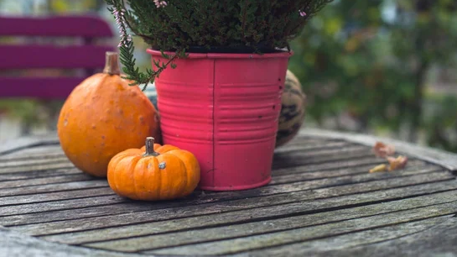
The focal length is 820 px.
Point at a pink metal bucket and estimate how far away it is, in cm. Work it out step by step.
Pixel: (223, 113)
Endpoints: (203, 53), (248, 187)
Span in pixels = √((248 − 203)² + (187 − 53)²) = 141 px
Physical span ≈ 13.7 cm
Depth = focal length × physical span ÷ span in pixels = 820 × 13.7 ÷ 141 = 79.7 cm
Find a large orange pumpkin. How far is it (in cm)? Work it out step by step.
Pixel: (105, 119)
Endpoints: (75, 165), (128, 82)
Span in pixels = √((128 − 75)² + (165 − 82)²) = 98 px
Physical span ≈ 9.9 cm
Depth = focal length × physical span ÷ span in pixels = 820 × 9.9 ÷ 98 = 82.8 cm
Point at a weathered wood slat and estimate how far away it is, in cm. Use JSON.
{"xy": [224, 196], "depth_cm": 78.1}
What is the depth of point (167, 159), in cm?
75.9
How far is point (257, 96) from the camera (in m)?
0.79
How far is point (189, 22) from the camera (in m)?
0.76
